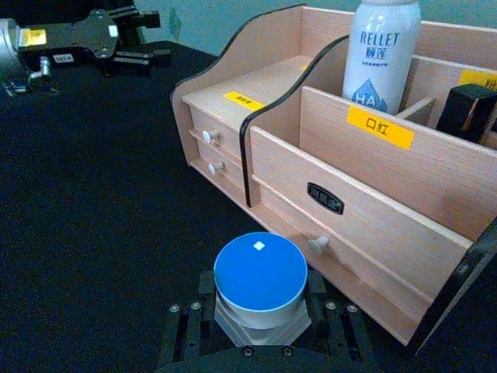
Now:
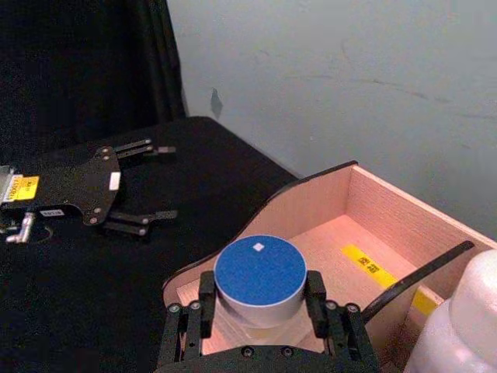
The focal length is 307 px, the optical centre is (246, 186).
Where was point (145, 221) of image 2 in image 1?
[146, 56]
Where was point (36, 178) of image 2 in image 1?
[43, 30]
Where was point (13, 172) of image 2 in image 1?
[19, 27]
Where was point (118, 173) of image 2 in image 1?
[114, 26]
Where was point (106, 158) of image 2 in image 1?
[100, 17]
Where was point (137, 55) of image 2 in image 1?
out of view
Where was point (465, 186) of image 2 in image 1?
hidden
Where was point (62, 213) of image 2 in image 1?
[72, 59]
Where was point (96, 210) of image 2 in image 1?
[104, 50]
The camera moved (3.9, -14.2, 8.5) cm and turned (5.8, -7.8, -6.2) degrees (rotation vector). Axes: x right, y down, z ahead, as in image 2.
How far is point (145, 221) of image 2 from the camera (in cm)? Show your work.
Match in image 1: (146, 56)
Lens distortion: small
With the camera's turn undone = (146, 56) rotated by (-5.8, 7.8, 6.2) degrees = (205, 87)
Parallax in y = 87 - 221 = -134 px
Pixels from centre = 87 - 186 = -99 px
Depth = (focal length × move down - pixels from centre × move ahead) / parallax = (307 × (-14.2) - (-99) × 8.5) / (-134) = (-4359.4 - (-841.5)) / (-134) = -3517.9 / (-134) = 26.3 cm
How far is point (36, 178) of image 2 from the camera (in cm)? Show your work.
Match in image 1: (43, 30)
Lens distortion: small
With the camera's turn undone = (43, 30) rotated by (-5.8, 7.8, 6.2) degrees = (120, 60)
Parallax in y = 60 - 178 = -118 px
Pixels from centre = 60 - 186 = -126 px
Depth = (focal length × move down - pixels from centre × move ahead) / parallax = (307 × (-14.2) - (-126) × 8.5) / (-118) = (-4359.4 - (-1071)) / (-118) = -3288.4 / (-118) = 27.9 cm
